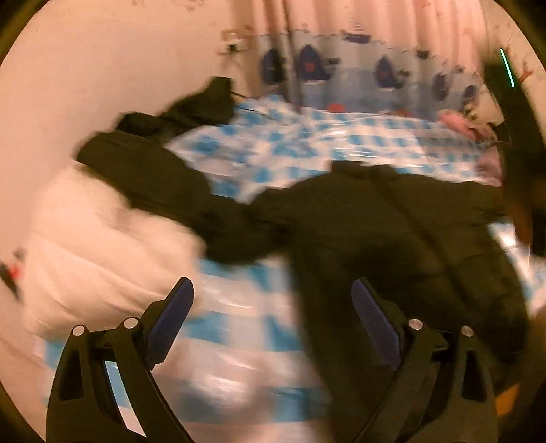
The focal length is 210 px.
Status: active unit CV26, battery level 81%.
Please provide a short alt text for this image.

A robotic gripper is positioned above a bed on which a dark jacket is spread out.

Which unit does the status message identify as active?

The status message identifies the active unit as CV26.

Distance from camera: which is greater, the white pillow at (96, 245) or the blue-and-white checked bedsheet at (273, 147)?

The blue-and-white checked bedsheet

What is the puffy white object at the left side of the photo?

It appears to be a white pillow.

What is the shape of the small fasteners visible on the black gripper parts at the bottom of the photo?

Round

